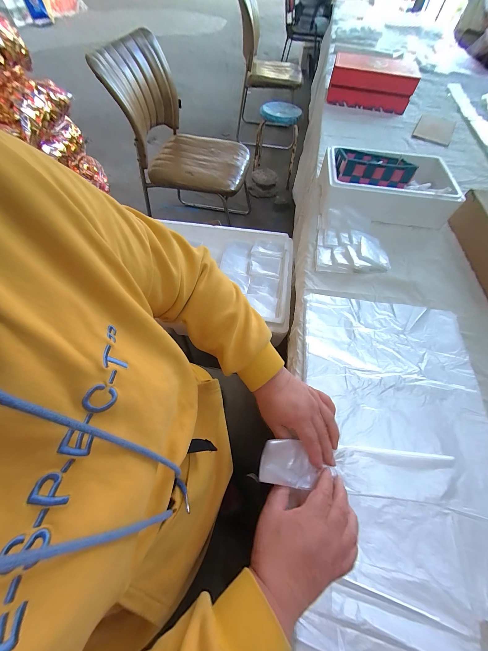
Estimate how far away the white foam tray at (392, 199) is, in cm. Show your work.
Opposite edges: (319, 185), (464, 195)
True size ≈ 38.8 cm
Size in pixels = sqrt((464 - 319)^2 + (195 - 185)^2) = 145 px
Focal length ≈ 230 px
Depth = focal length * true size / size in pixels = 230 * 38.8 / 145 = 61.5 cm
